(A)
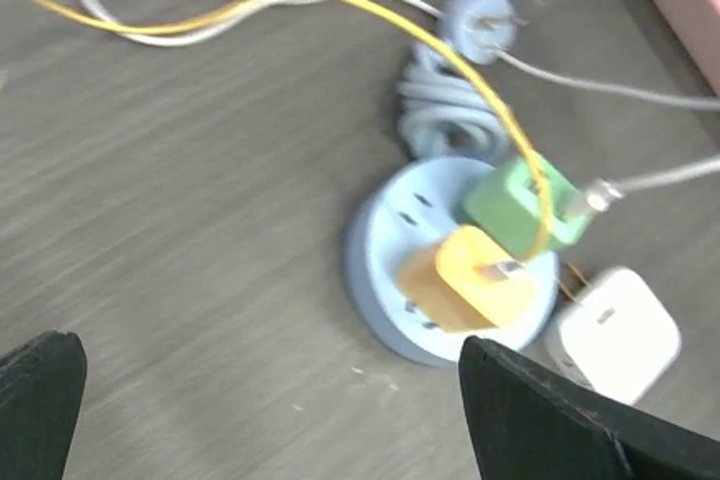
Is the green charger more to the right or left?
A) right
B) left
A)
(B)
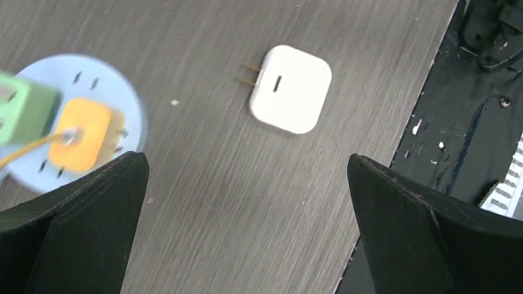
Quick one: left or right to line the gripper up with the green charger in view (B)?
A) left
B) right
A)
